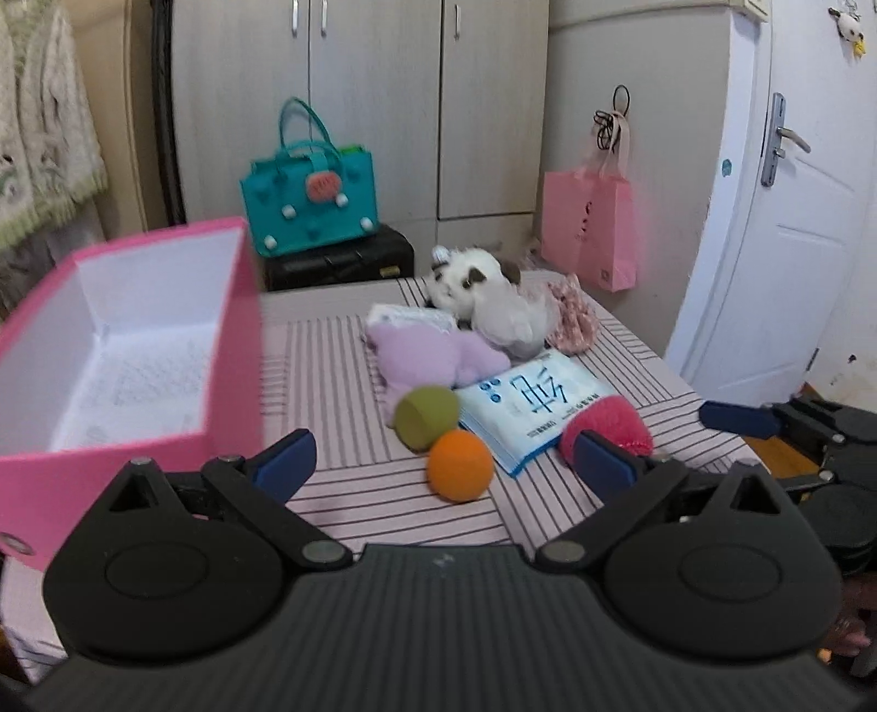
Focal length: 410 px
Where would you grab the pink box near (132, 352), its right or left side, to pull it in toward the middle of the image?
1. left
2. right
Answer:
2.
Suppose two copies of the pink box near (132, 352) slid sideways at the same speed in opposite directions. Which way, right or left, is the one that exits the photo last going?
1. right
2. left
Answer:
1.
